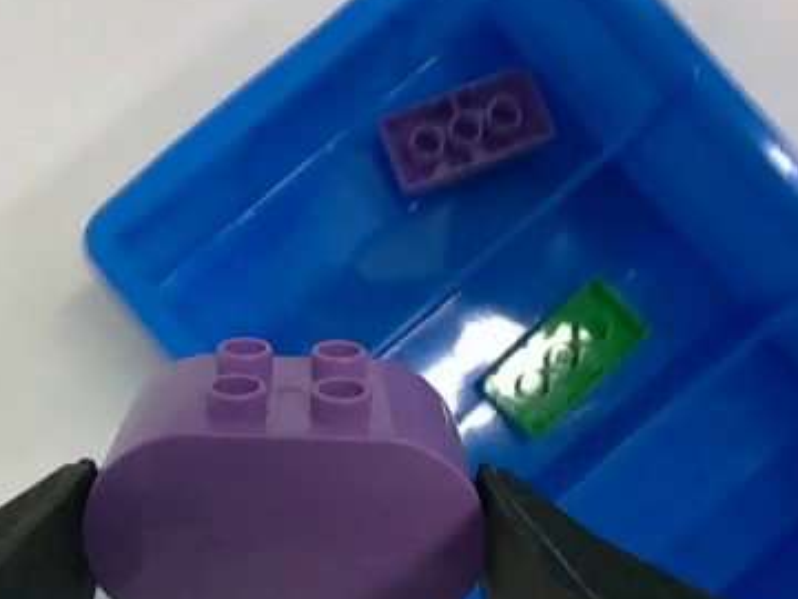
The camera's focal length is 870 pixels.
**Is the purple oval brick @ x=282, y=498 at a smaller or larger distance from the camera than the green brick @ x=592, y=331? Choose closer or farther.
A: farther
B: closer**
B

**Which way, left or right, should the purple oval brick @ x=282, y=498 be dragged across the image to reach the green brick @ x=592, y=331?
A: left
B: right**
B

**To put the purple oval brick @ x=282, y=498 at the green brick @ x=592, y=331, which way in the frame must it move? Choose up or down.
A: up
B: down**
A

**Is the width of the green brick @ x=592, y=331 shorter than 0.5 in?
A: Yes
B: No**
B

